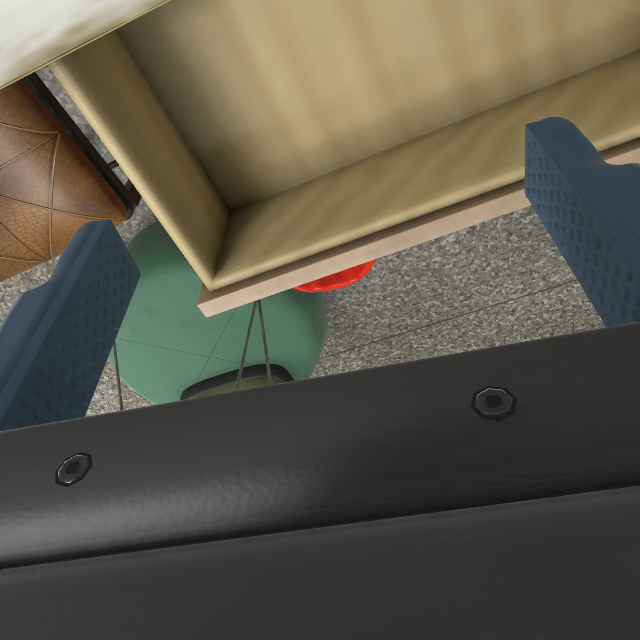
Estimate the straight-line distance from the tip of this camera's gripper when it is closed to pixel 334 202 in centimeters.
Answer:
35.9

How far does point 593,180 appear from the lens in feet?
0.355

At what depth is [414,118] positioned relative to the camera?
513 mm

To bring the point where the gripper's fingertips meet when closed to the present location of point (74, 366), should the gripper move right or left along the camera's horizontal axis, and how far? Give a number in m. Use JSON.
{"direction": "left", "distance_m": 0.053}

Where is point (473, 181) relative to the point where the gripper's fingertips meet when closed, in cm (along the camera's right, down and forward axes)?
(12.3, -7.9, 28.5)

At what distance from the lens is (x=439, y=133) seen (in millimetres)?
513

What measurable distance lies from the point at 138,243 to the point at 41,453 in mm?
1197

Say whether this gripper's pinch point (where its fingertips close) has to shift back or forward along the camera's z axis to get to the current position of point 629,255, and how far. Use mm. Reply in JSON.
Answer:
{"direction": "back", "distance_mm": 58}

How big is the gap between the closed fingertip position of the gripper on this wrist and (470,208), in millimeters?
313

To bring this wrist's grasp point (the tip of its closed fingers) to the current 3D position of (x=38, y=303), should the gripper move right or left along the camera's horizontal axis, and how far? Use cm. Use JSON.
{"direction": "left", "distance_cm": 6.2}

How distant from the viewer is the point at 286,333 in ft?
3.968

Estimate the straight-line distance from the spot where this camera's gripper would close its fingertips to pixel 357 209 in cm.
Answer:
33.4

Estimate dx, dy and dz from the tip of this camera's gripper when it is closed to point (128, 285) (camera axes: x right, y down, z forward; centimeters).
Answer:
(-5.3, 2.2, 0.4)

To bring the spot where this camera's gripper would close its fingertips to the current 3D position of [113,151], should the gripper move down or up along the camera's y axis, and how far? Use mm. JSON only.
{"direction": "up", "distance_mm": 94}

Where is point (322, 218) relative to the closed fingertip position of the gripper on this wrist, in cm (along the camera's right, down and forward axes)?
(0.4, -5.9, 33.9)

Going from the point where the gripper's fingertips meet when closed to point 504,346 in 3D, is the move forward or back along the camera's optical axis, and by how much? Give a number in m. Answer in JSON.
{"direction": "back", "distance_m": 0.084}

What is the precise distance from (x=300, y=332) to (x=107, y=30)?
921 millimetres

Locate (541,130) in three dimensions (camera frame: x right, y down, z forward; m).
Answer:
(0.053, -0.045, 0.130)

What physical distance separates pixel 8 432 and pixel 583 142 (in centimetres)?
12.4

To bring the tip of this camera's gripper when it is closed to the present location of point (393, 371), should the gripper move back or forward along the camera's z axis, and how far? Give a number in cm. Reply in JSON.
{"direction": "back", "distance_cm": 8.3}
